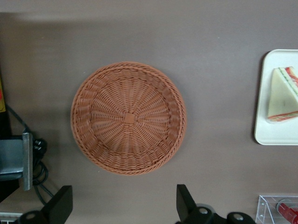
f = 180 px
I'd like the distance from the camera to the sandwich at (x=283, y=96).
486 millimeters
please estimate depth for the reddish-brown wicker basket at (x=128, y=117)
497 millimeters
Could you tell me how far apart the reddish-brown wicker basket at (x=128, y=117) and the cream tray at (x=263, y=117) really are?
383 millimeters
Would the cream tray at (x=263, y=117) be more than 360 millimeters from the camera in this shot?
Yes
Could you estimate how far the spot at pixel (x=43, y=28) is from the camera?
467 millimeters
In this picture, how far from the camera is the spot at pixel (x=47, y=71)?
485 millimeters
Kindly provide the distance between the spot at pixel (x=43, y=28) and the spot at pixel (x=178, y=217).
668 millimeters
